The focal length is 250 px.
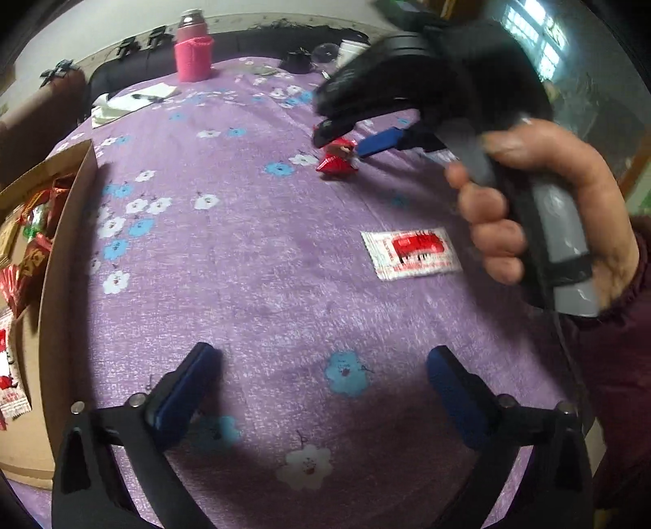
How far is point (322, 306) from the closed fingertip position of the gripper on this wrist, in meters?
0.018

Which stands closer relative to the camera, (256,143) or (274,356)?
(274,356)

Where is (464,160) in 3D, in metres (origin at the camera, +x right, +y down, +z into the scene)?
(0.071, -0.056, 0.102)

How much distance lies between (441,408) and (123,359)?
0.175 m

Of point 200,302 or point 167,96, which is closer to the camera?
point 200,302

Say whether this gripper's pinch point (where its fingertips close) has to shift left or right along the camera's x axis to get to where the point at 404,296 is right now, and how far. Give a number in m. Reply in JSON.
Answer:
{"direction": "right", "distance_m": 0.051}

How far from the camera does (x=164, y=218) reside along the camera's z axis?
15.4 cm

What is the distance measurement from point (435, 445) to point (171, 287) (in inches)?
6.73

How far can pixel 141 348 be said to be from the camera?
10.3 cm

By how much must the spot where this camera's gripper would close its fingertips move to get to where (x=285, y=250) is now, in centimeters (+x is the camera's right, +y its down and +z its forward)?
(-2.3, -4.9, 2.4)

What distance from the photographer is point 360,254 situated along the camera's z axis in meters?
0.162

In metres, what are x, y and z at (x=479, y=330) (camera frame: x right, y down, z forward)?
(0.105, 0.038, 0.142)

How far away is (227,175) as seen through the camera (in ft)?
0.621

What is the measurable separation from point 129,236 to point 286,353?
0.140 meters

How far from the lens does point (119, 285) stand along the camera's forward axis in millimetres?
119

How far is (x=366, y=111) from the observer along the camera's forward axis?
0.446 ft

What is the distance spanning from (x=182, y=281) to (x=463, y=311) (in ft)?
0.589

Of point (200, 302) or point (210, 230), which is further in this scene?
point (210, 230)

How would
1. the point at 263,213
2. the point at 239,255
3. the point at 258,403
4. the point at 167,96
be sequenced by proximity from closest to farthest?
the point at 258,403
the point at 239,255
the point at 263,213
the point at 167,96

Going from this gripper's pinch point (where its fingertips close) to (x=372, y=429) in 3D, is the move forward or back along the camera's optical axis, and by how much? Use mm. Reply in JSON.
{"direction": "back", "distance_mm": 28}

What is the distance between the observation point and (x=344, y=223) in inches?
6.93

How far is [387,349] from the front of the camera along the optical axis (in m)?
0.128

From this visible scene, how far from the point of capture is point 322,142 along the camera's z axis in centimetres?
18.7

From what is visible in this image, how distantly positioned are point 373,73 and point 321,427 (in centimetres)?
17.6

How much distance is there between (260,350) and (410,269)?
0.348 feet

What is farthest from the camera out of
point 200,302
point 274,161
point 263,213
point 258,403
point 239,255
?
point 274,161

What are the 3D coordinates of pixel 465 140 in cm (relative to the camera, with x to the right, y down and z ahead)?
(7.3, -6.8, 10.0)
